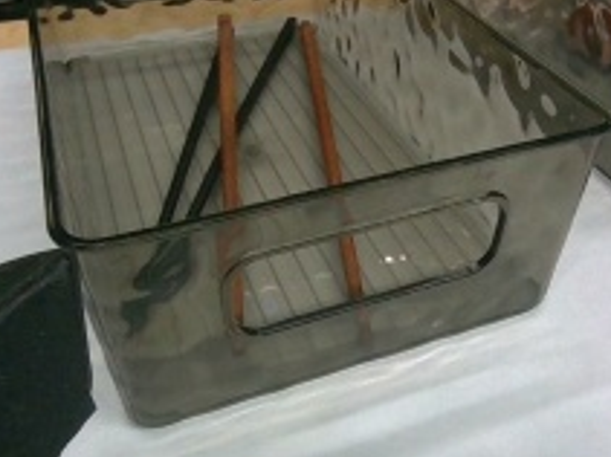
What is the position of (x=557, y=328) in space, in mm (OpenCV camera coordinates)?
(90, 36, 219)

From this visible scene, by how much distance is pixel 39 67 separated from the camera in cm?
20.3

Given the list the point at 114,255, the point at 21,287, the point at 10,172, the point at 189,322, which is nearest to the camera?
the point at 21,287

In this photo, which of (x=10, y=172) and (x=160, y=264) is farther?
(x=10, y=172)

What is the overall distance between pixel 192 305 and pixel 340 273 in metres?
0.086

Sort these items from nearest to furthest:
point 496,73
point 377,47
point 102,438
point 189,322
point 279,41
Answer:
point 189,322 → point 102,438 → point 496,73 → point 377,47 → point 279,41

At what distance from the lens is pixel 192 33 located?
0.386m

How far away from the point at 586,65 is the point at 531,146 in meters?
0.136

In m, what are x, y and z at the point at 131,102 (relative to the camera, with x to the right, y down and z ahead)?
(-0.090, -0.066, 0.336)

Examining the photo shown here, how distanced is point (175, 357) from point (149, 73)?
0.747 feet

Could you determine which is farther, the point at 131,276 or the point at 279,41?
the point at 279,41

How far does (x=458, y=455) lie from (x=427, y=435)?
11mm

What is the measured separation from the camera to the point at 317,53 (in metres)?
0.361

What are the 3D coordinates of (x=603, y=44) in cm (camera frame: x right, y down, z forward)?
(12.8, -7.9, 26.5)

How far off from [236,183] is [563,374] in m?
0.149

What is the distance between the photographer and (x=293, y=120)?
319 mm

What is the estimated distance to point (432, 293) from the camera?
19.5 cm

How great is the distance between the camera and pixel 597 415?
19.2 centimetres

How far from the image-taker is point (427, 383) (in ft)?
0.664

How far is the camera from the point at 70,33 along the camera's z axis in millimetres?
365

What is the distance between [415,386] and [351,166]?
0.391ft

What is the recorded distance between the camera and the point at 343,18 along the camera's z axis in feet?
1.145

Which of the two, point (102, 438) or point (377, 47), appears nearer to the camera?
point (102, 438)
